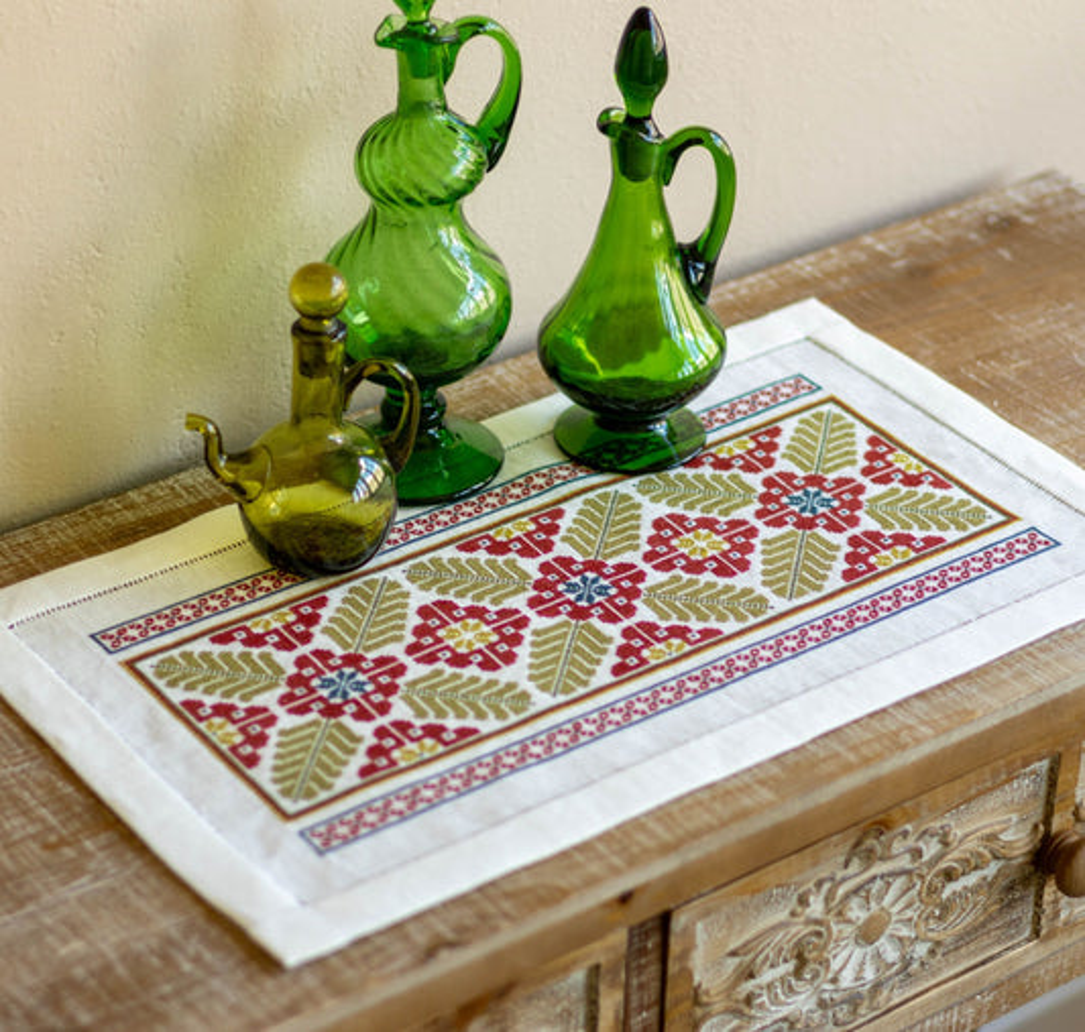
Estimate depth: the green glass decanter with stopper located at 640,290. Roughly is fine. The range from the camera to the green glass decanter with stopper located at 640,290 is 1.6 m.
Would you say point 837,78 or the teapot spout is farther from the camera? Of point 837,78 and the teapot spout, the camera is farther from point 837,78.
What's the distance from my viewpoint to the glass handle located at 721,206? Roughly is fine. From the lens, the glass handle located at 721,206 is about 1.6 m away.
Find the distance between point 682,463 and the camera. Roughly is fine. Looking through the camera, point 682,463 is about 1.7 m away.
